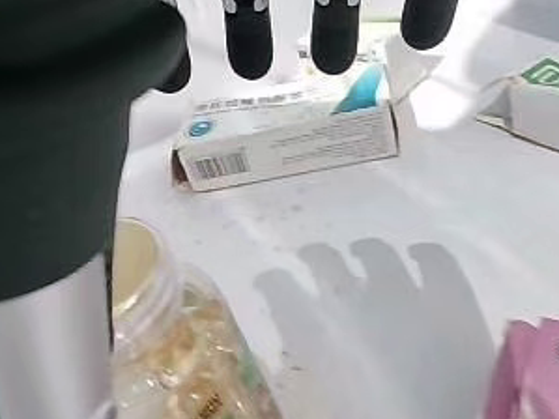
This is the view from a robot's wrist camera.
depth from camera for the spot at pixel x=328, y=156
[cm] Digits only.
31.8

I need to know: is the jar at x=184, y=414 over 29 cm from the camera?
nope

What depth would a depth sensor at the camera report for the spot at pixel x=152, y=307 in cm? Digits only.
14.4

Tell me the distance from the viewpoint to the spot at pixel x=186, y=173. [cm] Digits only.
33.0

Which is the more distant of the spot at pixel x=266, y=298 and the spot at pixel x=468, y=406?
spot at pixel x=266, y=298

